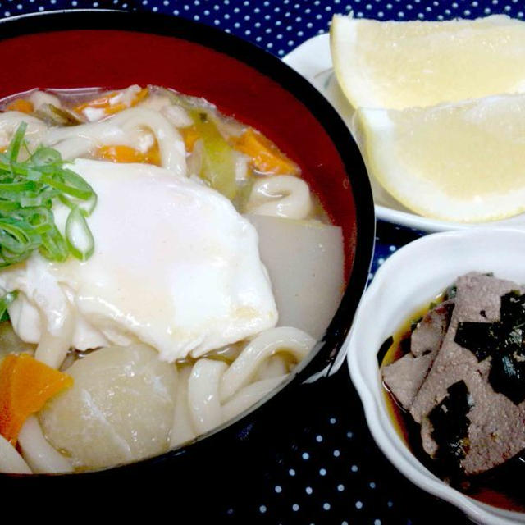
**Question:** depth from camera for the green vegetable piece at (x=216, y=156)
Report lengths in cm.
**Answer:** 35.8 centimeters

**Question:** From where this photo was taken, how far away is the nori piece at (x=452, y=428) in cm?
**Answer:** 33.0 centimeters

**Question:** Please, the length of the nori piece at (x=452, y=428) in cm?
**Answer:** 3.0 centimeters

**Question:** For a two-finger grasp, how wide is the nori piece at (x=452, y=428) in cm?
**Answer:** 1.1 centimeters

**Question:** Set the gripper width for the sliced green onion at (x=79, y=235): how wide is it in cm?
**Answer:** 0.8 centimeters

